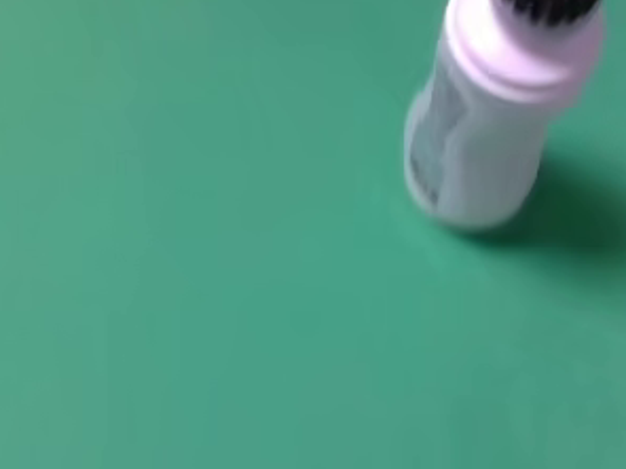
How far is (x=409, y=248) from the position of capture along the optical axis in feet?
1.42

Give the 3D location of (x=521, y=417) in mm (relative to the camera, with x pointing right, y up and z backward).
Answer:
(68, -60, -416)

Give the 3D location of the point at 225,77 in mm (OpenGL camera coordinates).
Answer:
(-30, 55, -449)

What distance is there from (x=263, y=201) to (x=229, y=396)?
0.07 meters

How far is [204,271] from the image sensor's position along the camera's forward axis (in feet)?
1.40

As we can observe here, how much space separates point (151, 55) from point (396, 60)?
8.5 centimetres

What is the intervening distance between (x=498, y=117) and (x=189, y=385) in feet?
0.47

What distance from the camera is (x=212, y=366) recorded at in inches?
16.45

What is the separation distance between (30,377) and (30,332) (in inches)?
0.57

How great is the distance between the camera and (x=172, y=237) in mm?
430

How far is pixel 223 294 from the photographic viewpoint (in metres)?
0.42

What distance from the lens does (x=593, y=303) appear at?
1.404ft

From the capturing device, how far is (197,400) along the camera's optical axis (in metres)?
0.41

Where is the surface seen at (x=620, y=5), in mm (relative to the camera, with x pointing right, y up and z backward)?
(110, 82, -461)

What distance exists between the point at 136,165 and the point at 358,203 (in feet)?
0.25

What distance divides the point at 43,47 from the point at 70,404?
0.411ft

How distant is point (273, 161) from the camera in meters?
0.44

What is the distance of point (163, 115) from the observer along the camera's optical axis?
1.455 ft
